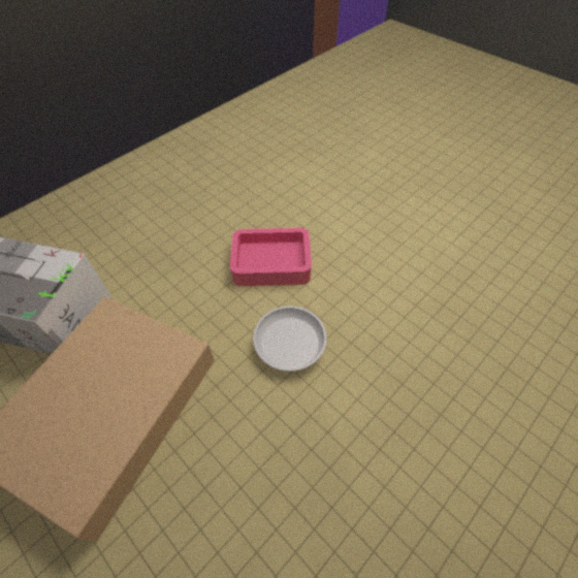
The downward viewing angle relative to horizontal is 54°.
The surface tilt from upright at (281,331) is 90°.
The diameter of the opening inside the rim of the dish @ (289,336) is 64 mm.
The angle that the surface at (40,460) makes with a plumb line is 90°.
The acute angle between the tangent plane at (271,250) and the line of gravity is 90°.
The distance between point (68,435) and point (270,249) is 257 mm.
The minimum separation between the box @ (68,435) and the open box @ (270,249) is 85 mm.
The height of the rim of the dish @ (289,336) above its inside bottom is 11 mm.
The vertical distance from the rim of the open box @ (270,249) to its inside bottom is 17 mm.
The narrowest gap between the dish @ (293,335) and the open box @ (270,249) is 36 mm.
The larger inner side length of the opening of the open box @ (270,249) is 71 mm.
